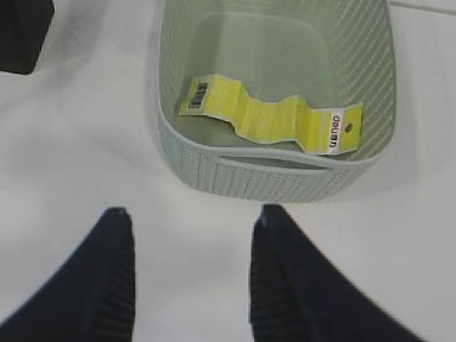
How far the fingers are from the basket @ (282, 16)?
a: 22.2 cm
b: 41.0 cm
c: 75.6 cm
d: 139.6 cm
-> b
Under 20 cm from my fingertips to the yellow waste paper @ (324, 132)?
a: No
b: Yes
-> a
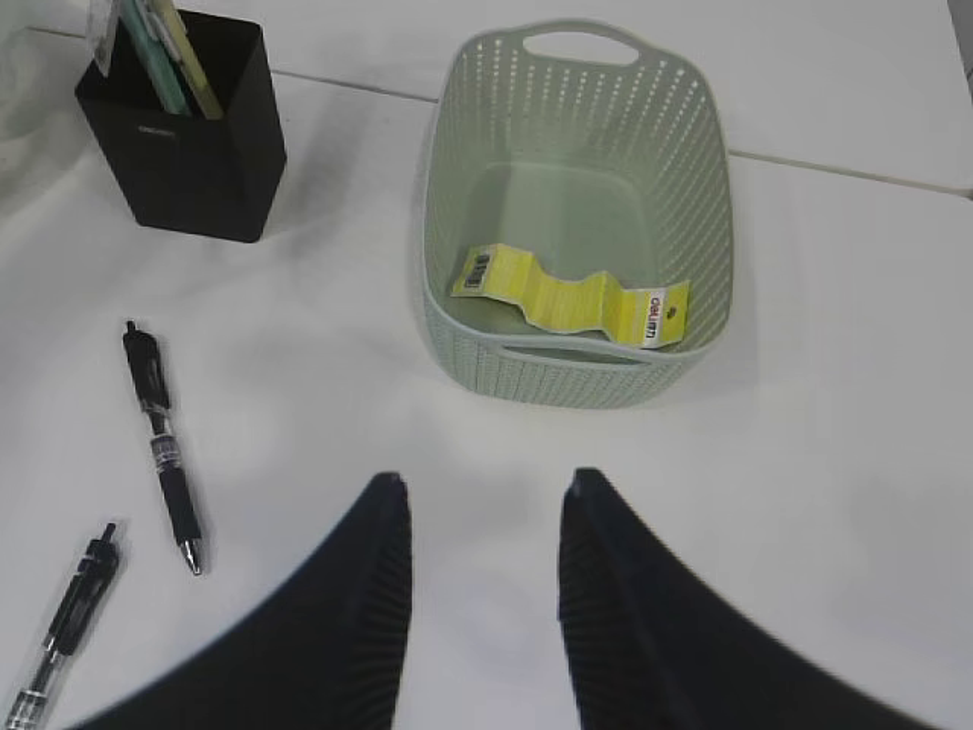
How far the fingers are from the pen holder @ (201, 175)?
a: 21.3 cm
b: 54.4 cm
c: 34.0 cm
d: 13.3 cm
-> c
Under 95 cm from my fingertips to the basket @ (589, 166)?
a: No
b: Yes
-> b
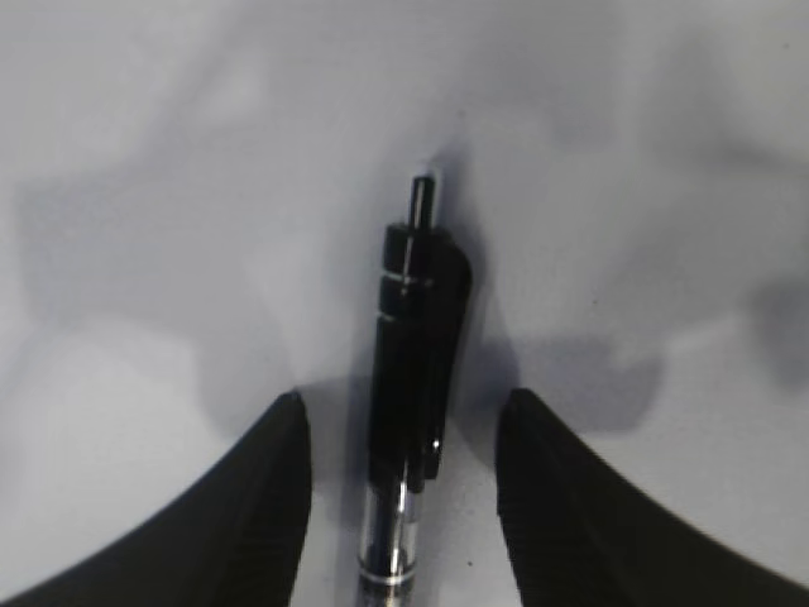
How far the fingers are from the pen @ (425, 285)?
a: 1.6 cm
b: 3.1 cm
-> b
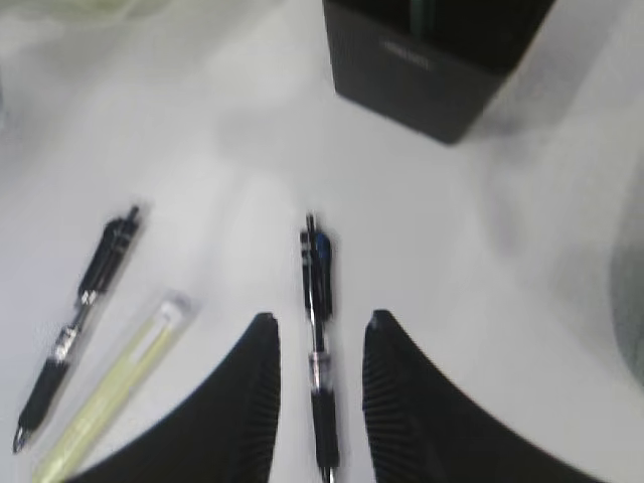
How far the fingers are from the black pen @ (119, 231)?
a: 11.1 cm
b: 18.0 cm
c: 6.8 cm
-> b
